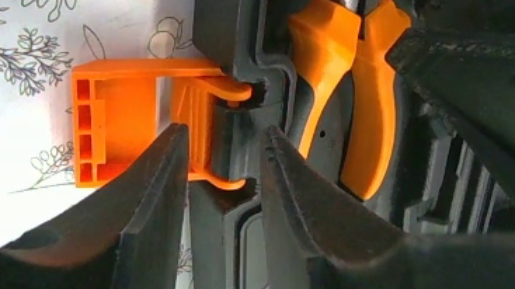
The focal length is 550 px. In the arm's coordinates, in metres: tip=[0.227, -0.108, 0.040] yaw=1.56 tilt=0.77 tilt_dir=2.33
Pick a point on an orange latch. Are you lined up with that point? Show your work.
Orange latch: at (114, 90)
Where the gripper would land if lowered straight down: (216, 132)
Error right in the picture ≈ -0.019 m
Error up in the picture ≈ 0.009 m
Picture right, in the arm's axes = (cos(yaw), sin(yaw)) = (cos(1.56), sin(1.56)) = (0.011, 1.000)
Picture up, in the arm's axes = (-sin(yaw), cos(yaw)) = (-1.000, 0.011)
Move = error right × picture right + error up × picture up = -0.019 × (0.011, 1.000) + 0.009 × (-1.000, 0.011) = (-0.009, -0.019) m
New position = tip + move = (0.227, -0.108) + (-0.009, -0.019) = (0.218, -0.127) m
Length of the move = √((-0.009)² + (-0.019)²) = 0.021 m
Lined up (within 0.02 m)? 0.021 ≥ 0.02, so no
